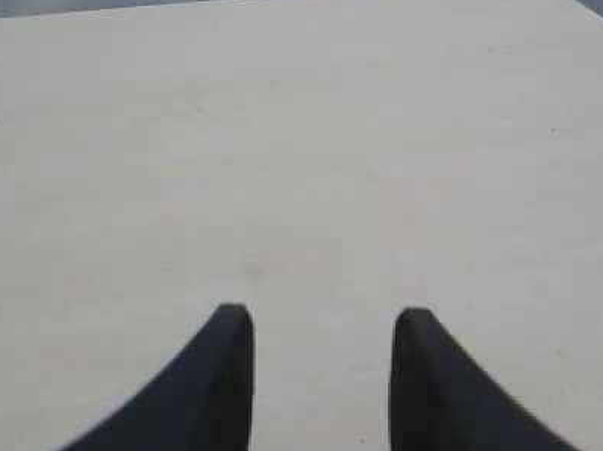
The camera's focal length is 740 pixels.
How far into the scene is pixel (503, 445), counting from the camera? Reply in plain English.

Approximately 0.079 meters.

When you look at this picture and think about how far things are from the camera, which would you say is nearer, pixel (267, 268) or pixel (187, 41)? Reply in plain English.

Going with pixel (267, 268).

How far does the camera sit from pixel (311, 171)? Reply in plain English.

Roughly 0.441 meters from the viewpoint.

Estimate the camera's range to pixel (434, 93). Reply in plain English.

Maybe 0.513 meters.

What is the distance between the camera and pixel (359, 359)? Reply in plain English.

Estimated at 0.332 meters.

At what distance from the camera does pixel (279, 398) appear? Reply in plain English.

Roughly 0.316 meters.

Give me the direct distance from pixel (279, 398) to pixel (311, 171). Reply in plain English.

About 0.163 meters, straight-line.

